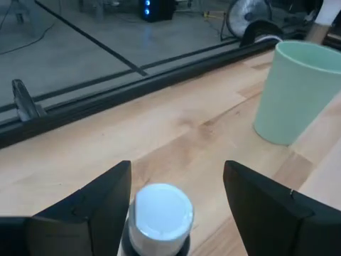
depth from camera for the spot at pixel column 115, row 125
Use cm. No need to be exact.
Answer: 28 cm
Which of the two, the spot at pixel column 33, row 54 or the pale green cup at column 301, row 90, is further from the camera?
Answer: the spot at pixel column 33, row 54
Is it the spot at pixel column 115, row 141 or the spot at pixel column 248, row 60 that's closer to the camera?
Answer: the spot at pixel column 115, row 141
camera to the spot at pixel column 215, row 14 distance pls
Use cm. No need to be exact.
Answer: 398 cm
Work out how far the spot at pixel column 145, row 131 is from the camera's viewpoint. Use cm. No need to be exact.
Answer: 28 cm
